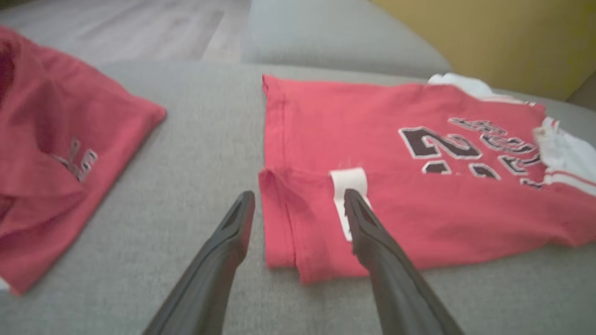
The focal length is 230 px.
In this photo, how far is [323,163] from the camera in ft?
0.63

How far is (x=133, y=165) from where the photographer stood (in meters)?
0.18

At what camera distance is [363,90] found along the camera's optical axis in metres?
0.29

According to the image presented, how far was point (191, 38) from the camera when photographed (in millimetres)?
1382

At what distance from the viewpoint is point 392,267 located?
0.07m

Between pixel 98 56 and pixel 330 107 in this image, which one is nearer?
pixel 330 107

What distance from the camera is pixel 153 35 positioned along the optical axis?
1347mm

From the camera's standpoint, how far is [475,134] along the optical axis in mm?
251

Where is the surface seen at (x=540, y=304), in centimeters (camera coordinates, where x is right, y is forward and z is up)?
(16.6, 14.4, -8.7)

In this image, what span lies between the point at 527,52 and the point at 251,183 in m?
0.71

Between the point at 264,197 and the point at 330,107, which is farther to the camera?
the point at 330,107

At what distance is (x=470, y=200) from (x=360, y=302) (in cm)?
11.6

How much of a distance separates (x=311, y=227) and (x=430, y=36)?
2.901 feet

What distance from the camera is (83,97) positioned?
16.5 cm

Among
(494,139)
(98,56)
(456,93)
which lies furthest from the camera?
(98,56)

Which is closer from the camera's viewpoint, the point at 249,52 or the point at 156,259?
the point at 156,259

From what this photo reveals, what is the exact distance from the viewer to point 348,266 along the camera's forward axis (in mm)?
138

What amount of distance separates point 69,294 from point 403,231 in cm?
20.6

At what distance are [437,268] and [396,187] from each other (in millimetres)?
62

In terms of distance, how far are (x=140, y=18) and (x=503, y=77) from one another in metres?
2.10

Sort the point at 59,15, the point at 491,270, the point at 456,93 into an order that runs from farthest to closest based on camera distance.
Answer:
the point at 59,15 > the point at 456,93 > the point at 491,270

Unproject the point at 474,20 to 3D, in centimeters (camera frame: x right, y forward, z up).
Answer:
(47.0, 57.8, 41.9)

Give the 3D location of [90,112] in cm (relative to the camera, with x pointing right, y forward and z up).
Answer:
(-15.9, 16.7, 5.0)
